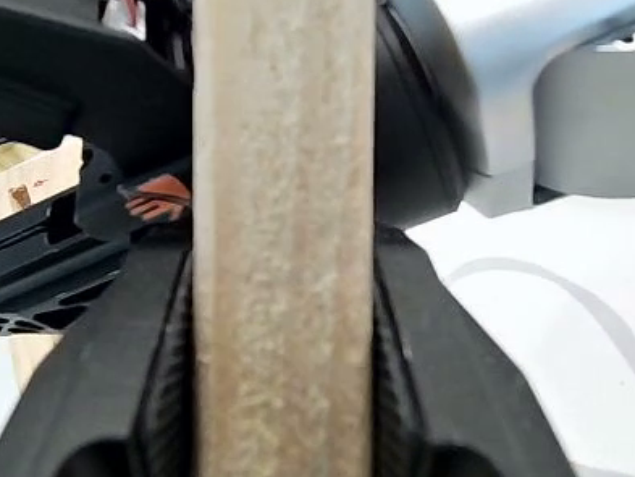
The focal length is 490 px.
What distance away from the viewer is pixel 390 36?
93 millimetres

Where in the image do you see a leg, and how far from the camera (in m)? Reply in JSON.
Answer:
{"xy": [283, 55], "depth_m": 0.063}

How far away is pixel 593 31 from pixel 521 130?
0.059 ft

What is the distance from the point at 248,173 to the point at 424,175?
4.6 centimetres

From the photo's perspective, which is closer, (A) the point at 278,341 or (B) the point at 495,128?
(A) the point at 278,341

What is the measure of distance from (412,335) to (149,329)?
3.4 cm

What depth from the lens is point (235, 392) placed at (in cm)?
6.5

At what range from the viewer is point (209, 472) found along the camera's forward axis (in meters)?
0.067

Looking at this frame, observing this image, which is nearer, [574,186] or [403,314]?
[403,314]

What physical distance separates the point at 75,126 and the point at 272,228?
38 millimetres

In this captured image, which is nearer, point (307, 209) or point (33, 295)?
point (307, 209)

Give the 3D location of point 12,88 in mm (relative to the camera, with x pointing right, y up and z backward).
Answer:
(-44, 22, -66)

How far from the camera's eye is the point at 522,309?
273 mm

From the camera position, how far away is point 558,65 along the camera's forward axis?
81 mm

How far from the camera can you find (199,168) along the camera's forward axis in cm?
6.5

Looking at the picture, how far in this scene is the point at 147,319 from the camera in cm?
6.4

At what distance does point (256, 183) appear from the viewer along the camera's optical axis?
0.209 ft

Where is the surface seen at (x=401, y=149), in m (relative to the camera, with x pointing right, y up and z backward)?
(0.016, 0.017, -0.095)
